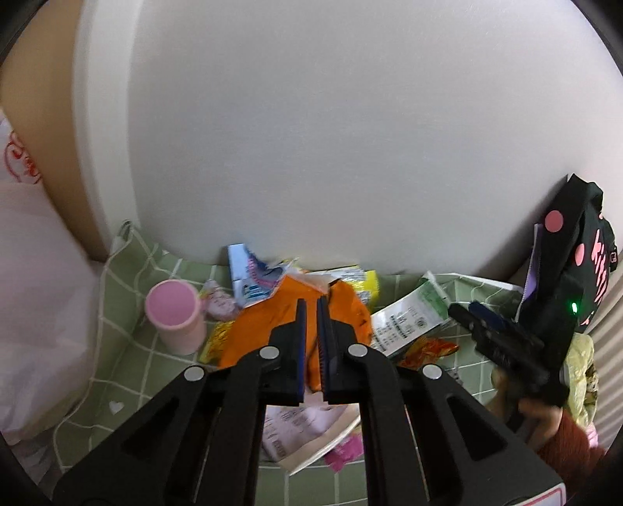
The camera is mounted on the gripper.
### Farther one, the point at (256, 195) or the point at (484, 283)?
(1) the point at (256, 195) (2) the point at (484, 283)
(2)

### Depth estimate for the point at (407, 77), please.
(1) 144 millimeters (2) 674 millimeters (3) 311 millimeters (4) 66 millimeters
(1)

### What's the straight distance from the point at (407, 77) over to the point at (484, 283)?
(1) 305 millimeters (2) 151 millimeters
(1)

### Seen from the camera, which is farther off, the point at (477, 109) or the point at (469, 340)?
(1) the point at (469, 340) (2) the point at (477, 109)
(1)

